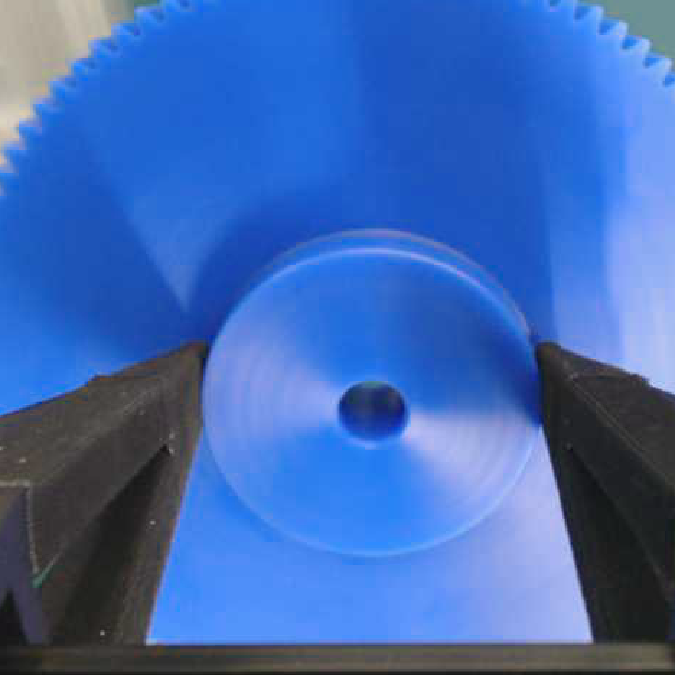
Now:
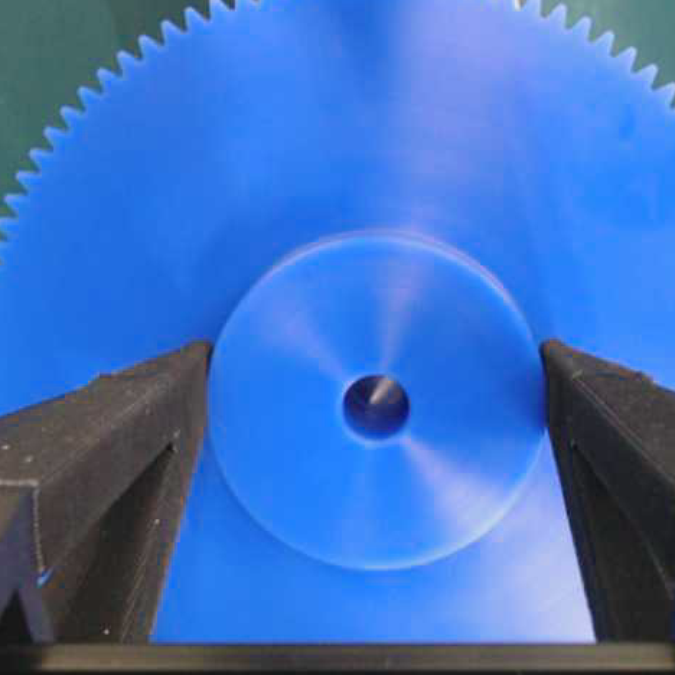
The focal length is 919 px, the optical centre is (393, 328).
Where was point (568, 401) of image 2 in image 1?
on the gripper
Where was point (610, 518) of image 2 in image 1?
on the gripper
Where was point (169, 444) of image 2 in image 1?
on the gripper
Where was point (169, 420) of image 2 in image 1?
on the gripper
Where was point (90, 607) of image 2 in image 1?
on the gripper
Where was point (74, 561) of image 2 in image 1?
on the gripper
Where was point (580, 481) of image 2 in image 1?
on the gripper
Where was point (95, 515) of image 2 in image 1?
on the gripper
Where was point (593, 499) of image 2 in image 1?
on the gripper
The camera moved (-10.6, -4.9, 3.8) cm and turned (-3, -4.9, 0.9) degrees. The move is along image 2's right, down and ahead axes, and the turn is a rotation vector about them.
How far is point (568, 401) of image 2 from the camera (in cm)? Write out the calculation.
In image 1: it moves with the camera, so can't triangulate
Depth: about 14.1 cm
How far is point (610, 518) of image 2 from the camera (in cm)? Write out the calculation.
In image 1: it moves with the camera, so can't triangulate
Depth: about 13.6 cm
